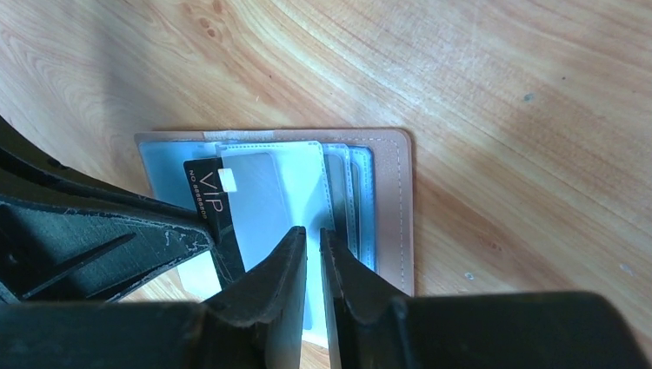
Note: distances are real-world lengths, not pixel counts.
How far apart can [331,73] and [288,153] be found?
0.036m

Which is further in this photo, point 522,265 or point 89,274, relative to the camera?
point 89,274

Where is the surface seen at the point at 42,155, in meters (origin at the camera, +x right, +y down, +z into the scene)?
(-0.135, -0.014, 0.173)

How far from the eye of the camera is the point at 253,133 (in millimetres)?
164

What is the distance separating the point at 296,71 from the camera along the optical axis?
0.144m

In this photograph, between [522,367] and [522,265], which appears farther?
[522,265]

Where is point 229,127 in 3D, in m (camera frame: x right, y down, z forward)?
(-0.045, -0.027, 0.173)

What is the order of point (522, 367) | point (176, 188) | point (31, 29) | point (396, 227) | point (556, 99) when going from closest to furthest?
point (522, 367) < point (556, 99) < point (396, 227) < point (176, 188) < point (31, 29)

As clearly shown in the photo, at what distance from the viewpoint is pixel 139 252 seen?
0.570 ft

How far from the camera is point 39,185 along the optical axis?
15.5 centimetres

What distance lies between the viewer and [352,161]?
14.0 cm

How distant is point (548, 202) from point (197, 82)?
15.1 centimetres

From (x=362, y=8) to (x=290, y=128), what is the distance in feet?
0.177

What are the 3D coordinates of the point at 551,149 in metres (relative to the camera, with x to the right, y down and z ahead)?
(0.064, -0.010, 0.107)

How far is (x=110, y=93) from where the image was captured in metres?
0.216

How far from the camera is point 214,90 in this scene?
17.1cm

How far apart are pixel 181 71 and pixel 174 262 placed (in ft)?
0.304

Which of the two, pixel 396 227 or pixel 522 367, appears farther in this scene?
pixel 396 227

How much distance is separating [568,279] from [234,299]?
0.339 feet

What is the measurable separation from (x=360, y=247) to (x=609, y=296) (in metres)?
0.082

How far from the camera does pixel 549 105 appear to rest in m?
0.104

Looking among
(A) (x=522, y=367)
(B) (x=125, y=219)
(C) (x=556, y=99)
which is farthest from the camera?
(B) (x=125, y=219)

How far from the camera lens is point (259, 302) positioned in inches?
2.95
